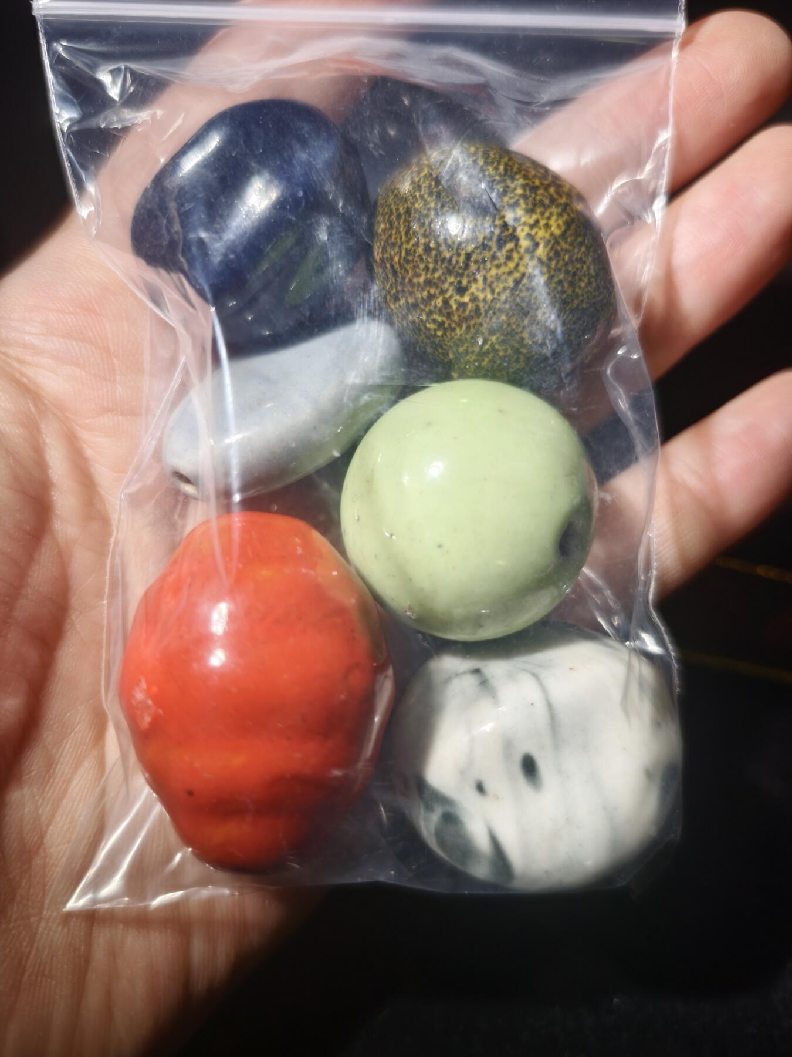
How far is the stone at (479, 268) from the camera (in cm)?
8.8
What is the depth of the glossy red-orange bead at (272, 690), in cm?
8.5
